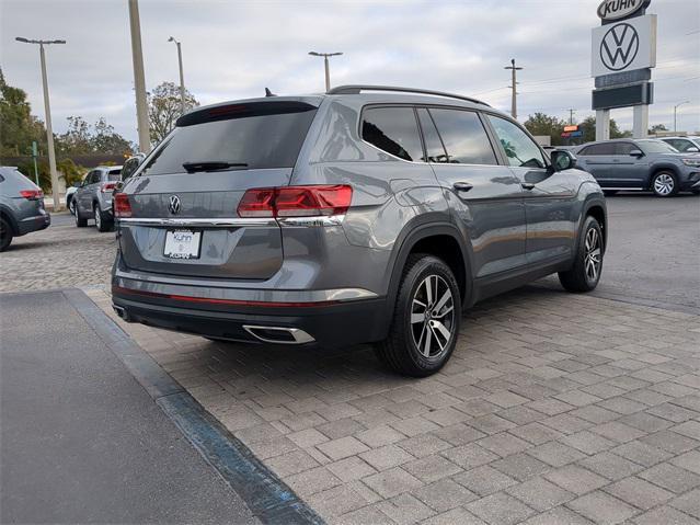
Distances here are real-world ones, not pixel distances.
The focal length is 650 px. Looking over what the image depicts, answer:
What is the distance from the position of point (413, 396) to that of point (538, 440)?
0.89 m

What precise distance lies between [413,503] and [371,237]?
5.09 ft

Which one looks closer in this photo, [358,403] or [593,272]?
[358,403]

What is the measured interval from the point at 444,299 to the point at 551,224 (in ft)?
6.53

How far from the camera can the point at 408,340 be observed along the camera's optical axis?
4047 mm

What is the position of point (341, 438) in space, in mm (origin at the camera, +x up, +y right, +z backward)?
(-922, -46, -3416)

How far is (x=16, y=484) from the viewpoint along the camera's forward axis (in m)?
3.05

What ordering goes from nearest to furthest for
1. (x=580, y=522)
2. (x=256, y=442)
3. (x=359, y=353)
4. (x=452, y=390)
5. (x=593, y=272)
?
(x=580, y=522) < (x=256, y=442) < (x=452, y=390) < (x=359, y=353) < (x=593, y=272)

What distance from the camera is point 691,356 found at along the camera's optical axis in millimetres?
4592

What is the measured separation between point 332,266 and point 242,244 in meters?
0.52

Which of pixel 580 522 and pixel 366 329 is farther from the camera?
pixel 366 329

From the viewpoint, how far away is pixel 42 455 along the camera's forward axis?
337 cm

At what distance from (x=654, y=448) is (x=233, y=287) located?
7.60ft

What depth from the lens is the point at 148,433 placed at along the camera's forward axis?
3.61 meters

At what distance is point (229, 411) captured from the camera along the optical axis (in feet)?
12.7

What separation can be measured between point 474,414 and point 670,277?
4913 millimetres

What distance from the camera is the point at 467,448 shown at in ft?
10.6

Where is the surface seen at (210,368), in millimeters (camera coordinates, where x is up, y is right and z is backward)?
(-766, -1003, -4708)

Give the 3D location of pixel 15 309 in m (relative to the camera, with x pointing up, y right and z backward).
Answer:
(-0.50, -3.56, -6.96)

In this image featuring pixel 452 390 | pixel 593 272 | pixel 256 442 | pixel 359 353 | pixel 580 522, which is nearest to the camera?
pixel 580 522

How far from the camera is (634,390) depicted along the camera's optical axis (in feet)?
13.0

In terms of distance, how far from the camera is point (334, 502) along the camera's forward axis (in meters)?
2.77
